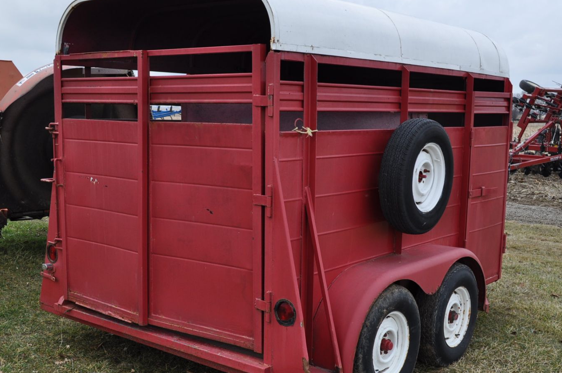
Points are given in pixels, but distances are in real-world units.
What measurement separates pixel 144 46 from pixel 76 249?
1.83m

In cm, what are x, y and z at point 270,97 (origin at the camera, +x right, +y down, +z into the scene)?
(-6, -51, 379)

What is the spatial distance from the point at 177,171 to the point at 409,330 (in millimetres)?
1998

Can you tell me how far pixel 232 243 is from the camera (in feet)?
13.4

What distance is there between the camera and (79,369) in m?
4.80

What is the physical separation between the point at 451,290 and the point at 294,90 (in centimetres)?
220

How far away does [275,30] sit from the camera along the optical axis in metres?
3.80

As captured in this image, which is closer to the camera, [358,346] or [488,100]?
[358,346]

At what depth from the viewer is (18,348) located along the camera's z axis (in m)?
5.17

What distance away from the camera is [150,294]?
4535 mm

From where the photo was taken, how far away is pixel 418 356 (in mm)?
5095

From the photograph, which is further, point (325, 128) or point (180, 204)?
point (325, 128)

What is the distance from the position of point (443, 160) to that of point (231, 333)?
205 centimetres

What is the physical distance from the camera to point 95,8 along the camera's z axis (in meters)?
5.00

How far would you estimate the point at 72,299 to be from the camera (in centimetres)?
508

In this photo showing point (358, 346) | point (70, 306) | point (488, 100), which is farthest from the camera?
point (488, 100)

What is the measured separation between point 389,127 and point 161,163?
6.28 feet

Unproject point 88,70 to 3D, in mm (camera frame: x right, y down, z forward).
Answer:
(-1778, -1066, 6042)

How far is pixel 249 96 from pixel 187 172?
27.9 inches

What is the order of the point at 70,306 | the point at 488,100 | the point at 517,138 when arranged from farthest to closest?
the point at 517,138 > the point at 488,100 > the point at 70,306

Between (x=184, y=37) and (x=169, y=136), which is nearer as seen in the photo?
(x=169, y=136)

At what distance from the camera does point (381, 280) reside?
434 cm

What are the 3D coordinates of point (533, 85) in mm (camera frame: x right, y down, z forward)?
(7917, -3160, 20812)
